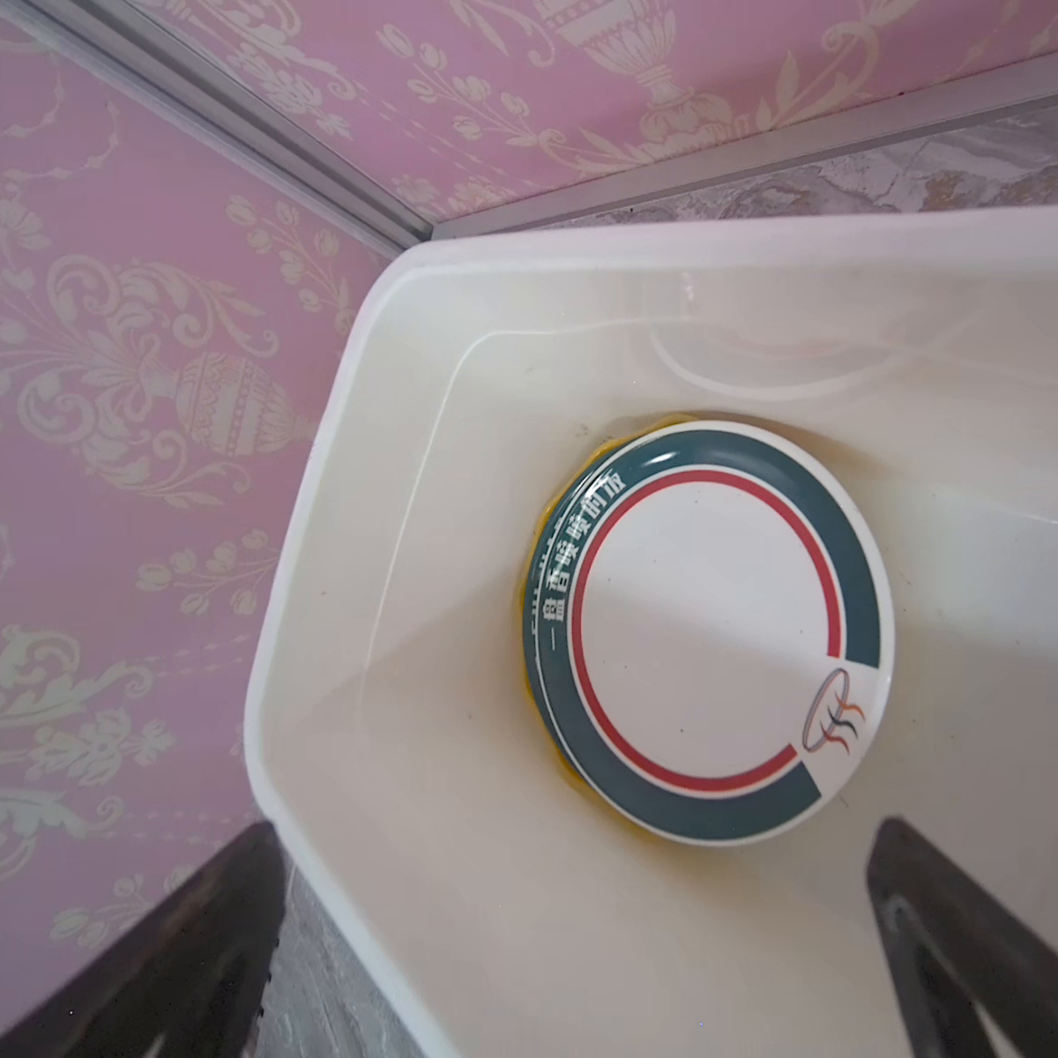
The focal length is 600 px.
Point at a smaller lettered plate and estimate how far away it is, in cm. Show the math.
Pixel: (711, 633)
Edge pixels: (543, 717), (876, 551)
Size in pixels = sqrt((876 - 543)^2 + (717 - 551)^2) = 372 px
True size ≈ 18.4 cm
Distance = focal length * true size / size in pixels = 600 * 18.4 / 372 = 29.7 cm
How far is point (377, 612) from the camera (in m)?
0.295
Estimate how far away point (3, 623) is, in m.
0.419
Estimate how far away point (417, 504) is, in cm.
30.0
